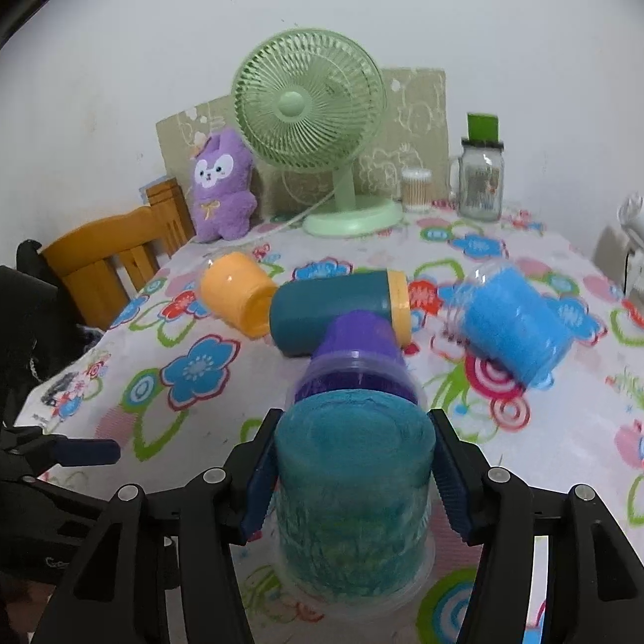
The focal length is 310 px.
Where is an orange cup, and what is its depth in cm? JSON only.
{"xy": [238, 292], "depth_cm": 25.3}
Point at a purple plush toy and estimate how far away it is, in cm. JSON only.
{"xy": [224, 202], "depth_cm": 47.2}
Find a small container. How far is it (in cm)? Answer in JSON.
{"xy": [507, 323], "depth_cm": 18.8}
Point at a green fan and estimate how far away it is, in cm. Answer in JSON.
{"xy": [309, 92], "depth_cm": 27.3}
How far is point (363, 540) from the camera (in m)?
0.079
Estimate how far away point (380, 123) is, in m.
0.317
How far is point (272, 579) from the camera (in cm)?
12.3
